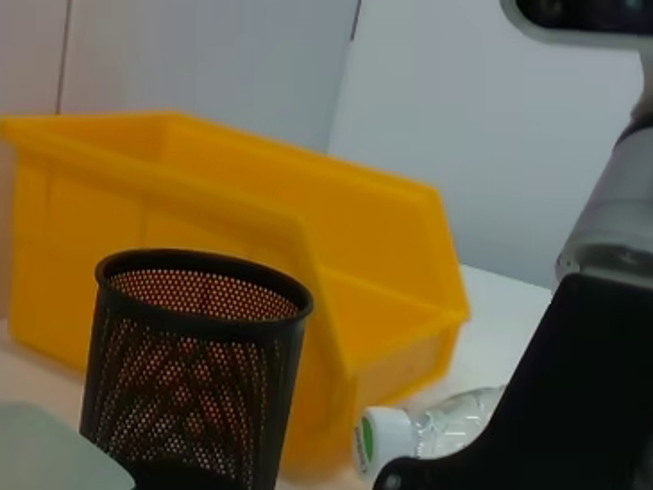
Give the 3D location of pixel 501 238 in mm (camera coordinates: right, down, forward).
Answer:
(154, -5, 966)

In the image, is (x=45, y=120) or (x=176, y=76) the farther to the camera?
(x=176, y=76)

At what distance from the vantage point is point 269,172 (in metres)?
0.618

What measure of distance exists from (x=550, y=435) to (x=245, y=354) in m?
0.136

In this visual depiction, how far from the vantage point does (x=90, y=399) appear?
1.299 feet

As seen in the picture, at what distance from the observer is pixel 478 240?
38.25 inches

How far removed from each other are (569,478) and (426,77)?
0.721 m

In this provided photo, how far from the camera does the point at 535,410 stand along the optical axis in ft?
0.893

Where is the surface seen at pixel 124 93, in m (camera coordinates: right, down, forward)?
(-0.122, -0.091, 0.660)

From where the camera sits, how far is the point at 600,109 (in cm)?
92.3

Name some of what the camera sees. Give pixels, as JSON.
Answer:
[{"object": "black mesh pen holder", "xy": [195, 403]}]

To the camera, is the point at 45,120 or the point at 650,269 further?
the point at 45,120

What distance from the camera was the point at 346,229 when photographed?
1.960 ft

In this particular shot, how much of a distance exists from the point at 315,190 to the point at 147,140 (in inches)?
4.19

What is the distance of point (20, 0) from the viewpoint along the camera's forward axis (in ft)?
1.820

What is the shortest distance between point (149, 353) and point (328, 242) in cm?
24.3

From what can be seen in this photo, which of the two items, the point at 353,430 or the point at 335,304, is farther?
the point at 335,304

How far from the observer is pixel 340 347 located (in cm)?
46.4
